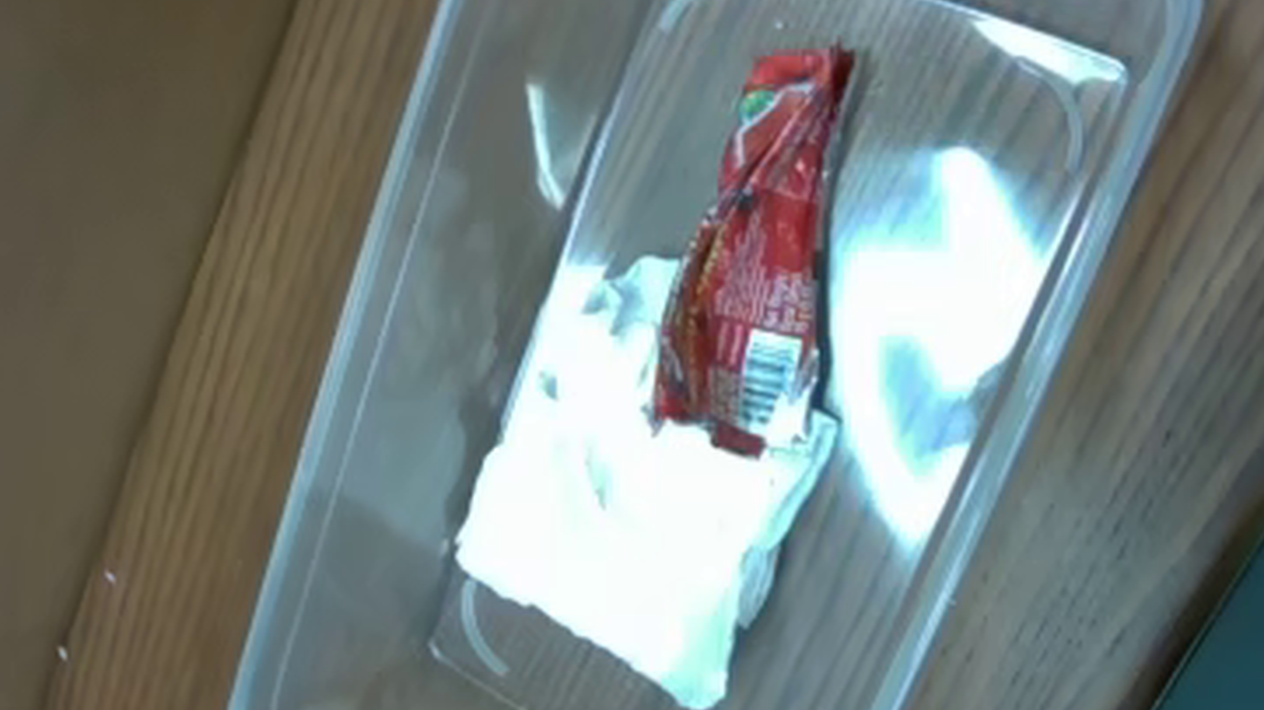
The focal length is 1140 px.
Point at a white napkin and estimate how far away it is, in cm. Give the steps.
Location: (628, 522)
Edges: (513, 410), (785, 531)
Apparent span = sqrt((785 - 513)^2 + (531 - 410)^2) = 298 px
Real span: about 11.1 cm
Depth = focal length * real span / apparent span = 1140 * 11.1 / 298 = 42.5 cm
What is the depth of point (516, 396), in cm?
42.2
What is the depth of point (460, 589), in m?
0.441
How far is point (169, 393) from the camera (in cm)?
49.3
